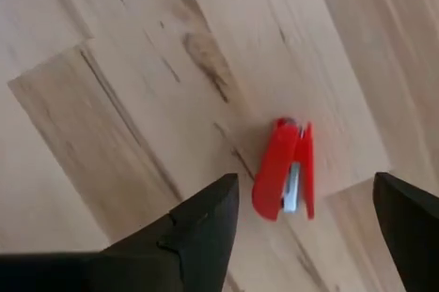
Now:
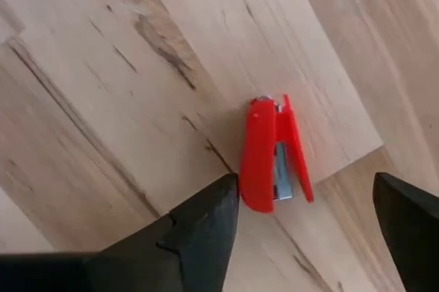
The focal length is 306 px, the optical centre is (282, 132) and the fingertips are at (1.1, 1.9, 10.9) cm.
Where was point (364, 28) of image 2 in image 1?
[387, 62]
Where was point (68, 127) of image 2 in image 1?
[117, 121]
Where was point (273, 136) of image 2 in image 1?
[291, 154]
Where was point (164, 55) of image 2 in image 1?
[205, 70]
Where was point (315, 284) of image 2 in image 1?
[314, 284]
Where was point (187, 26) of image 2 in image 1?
[226, 46]
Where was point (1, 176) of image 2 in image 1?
[60, 154]
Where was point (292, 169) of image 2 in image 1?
[303, 187]
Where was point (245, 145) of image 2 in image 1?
[265, 157]
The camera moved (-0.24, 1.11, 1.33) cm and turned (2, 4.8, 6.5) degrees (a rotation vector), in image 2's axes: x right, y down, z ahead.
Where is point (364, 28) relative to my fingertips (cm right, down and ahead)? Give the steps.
Match in image 1: (387, 62)
Lens distortion: small
Corrected for the turn = (387, 62) rotated by (-2, -4.8, -6.5) degrees = (351, 65)
Parallax in y = 65 - 28 = 37 px
Pixels from centre = 65 - 132 = -67 px
Depth = (focal length * move down - pixels from centre * move ahead) / parallax = (306 * 1.11 - (-67) * 1.33) / 37 = (339.66 - (-89.11)) / 37 = 428.77 / 37 = 11.6 cm
Right of the camera = (x - centre x) * depth / focal length = (364 - 282) * 11.6 / 306 = 3.1 cm
Down from the camera = (y - centre y) * depth / focal length = (28 - 132) * 11.6 / 306 = -3.9 cm
Offset = (right, down, depth) - fingertips = (3.1, -3.9, 11.6) - (1.1, 1.9, 10.9) = (2.0, -5.8, 0.7) cm
Between the fingers? no
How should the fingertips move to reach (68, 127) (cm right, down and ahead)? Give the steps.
Match in image 1: (117, 121)
Lens distortion: small
Corrected for the turn = (117, 121) rotated by (-2, -4.8, -6.5) degrees = (83, 153)
Parallax in y = 153 - 127 = 26 px
Pixels from centre = 153 - 132 = 21 px
Depth = (focal length * move down - pixels from centre * move ahead) / parallax = (306 * 1.11 - 21 * 1.33) / 26 = (339.66 - 27.93) / 26 = 311.73 / 26 = 12.0 cm
Right of the camera = (x - centre x) * depth / focal length = (68 - 282) * 12.0 / 306 = -8.4 cm
Down from the camera = (y - centre y) * depth / focal length = (127 - 132) * 12.0 / 306 = -0.2 cm
Offset = (right, down, depth) - fingertips = (-8.4, -0.2, 12.0) - (1.1, 1.9, 10.9) = (-9.5, -2.1, 1.1) cm
Between the fingers? no
